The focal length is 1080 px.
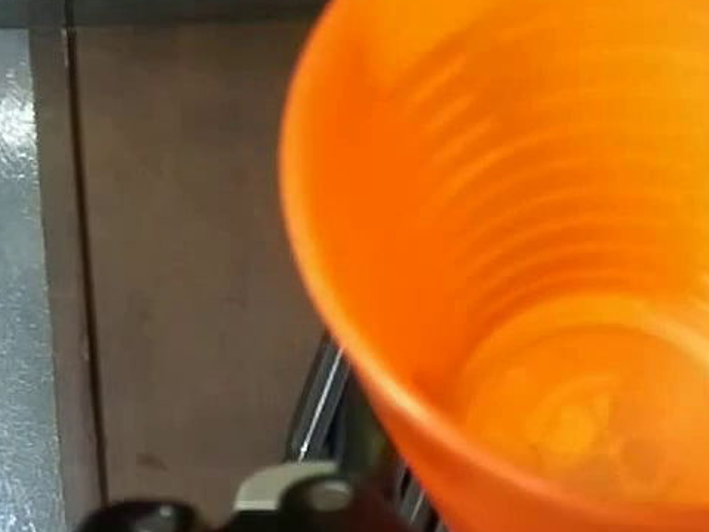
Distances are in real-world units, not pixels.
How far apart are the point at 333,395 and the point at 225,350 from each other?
6.7 centimetres

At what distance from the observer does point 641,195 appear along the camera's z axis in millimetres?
177

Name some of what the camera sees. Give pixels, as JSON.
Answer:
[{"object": "tilted orange cup", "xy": [692, 139]}]

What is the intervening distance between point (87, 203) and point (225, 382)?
11.9cm

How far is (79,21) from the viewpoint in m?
0.563

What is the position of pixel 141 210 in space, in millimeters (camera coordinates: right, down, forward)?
(-112, -29, 580)

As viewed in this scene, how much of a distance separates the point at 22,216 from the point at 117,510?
522 mm

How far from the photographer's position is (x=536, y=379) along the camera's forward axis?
0.635ft

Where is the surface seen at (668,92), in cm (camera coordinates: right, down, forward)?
(4.7, -2.6, 16.1)

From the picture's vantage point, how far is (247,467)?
0.585 m

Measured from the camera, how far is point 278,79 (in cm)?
58.3

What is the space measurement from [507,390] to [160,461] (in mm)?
422

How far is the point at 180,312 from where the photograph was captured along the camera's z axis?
58.3 cm

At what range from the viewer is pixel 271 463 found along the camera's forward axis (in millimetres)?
585

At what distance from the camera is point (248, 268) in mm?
584
